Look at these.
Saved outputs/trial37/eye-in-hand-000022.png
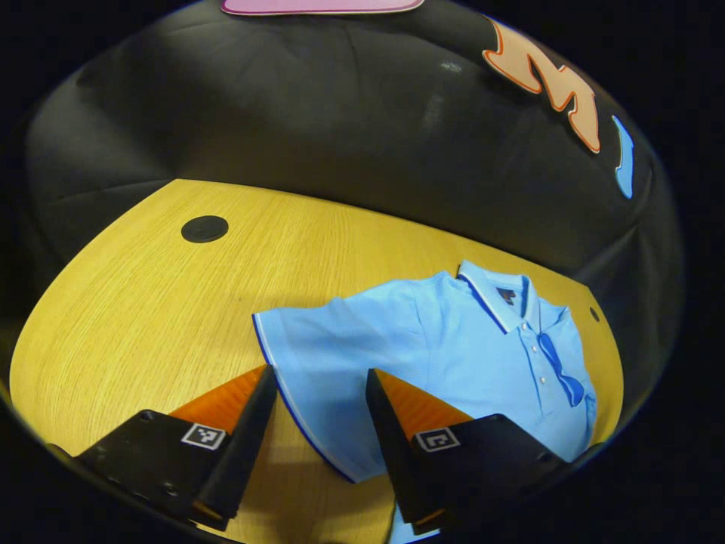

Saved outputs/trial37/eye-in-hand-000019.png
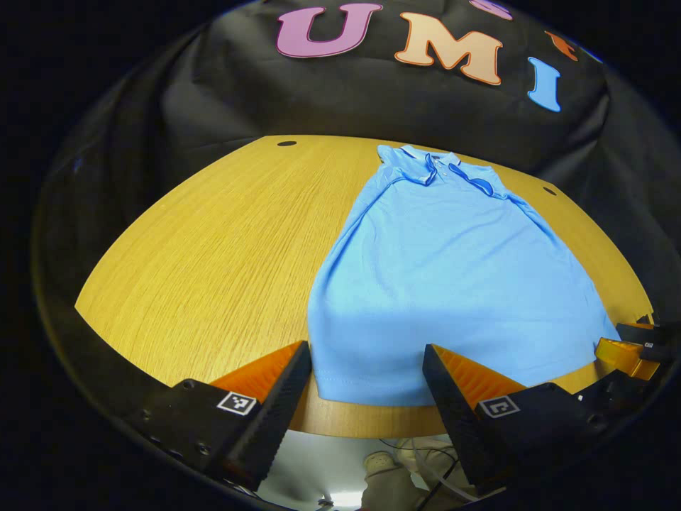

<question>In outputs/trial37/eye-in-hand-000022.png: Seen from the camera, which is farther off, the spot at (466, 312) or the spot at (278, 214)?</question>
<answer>I think the spot at (278, 214).</answer>
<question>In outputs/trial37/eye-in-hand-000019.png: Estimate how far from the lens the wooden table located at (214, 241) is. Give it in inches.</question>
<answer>The depth is 9.1 in.</answer>
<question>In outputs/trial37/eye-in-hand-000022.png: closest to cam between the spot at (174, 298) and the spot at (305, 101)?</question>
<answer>I'd say the spot at (174, 298).</answer>
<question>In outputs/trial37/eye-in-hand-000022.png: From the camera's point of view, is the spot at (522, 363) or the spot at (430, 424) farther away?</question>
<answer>It's the spot at (522, 363).</answer>
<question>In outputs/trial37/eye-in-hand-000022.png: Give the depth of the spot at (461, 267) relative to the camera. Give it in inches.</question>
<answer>Roughly 11.7 in from the viewpoint.</answer>
